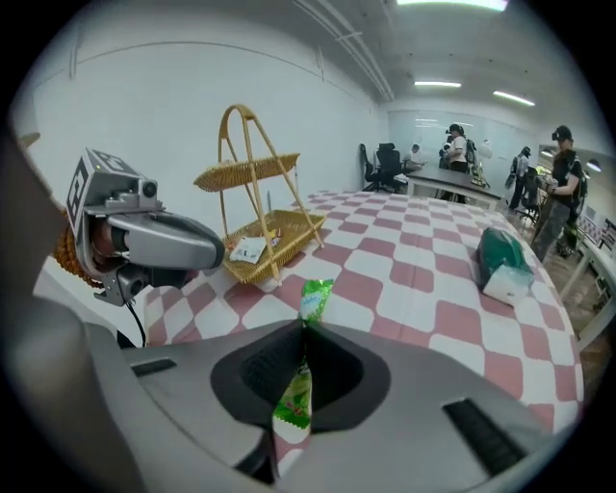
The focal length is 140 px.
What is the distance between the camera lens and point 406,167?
3.26 metres

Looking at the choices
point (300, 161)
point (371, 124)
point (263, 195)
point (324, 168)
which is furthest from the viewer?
point (371, 124)

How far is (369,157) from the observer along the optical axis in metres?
2.99

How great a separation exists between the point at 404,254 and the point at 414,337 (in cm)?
18.4

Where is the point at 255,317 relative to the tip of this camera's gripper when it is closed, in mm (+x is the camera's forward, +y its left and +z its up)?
(113, 77, -68)

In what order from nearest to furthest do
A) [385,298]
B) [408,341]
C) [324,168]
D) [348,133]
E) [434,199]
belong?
[408,341] → [385,298] → [434,199] → [324,168] → [348,133]

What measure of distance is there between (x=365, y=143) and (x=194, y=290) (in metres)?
3.75

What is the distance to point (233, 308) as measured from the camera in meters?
0.24

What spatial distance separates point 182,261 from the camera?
0.09 meters

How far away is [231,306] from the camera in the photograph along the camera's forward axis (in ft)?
0.80

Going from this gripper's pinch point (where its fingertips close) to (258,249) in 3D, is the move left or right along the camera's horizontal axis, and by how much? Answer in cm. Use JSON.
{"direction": "left", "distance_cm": 10.4}

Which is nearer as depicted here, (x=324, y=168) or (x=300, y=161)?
(x=300, y=161)

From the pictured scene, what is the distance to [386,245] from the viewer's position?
319 mm

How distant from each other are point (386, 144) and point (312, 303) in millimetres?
3346

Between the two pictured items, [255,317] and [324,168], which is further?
[324,168]

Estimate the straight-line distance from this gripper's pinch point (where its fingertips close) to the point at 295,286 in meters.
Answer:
0.16

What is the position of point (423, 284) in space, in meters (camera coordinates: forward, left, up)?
(0.208, -0.205, -0.069)

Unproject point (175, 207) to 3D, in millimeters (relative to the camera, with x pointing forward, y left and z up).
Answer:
(712, 820, 235)

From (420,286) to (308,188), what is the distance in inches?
64.03

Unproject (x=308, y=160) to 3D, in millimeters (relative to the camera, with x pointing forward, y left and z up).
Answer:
(1530, -27, 977)

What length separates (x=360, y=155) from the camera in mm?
2661

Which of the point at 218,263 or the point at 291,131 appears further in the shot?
the point at 291,131

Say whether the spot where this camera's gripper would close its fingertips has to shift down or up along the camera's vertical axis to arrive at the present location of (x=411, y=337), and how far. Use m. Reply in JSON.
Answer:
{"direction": "down", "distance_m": 0.070}

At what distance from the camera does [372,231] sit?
1.244 feet

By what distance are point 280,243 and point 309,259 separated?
0.312ft

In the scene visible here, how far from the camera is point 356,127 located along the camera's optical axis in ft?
7.47

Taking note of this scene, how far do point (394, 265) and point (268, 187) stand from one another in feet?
4.02
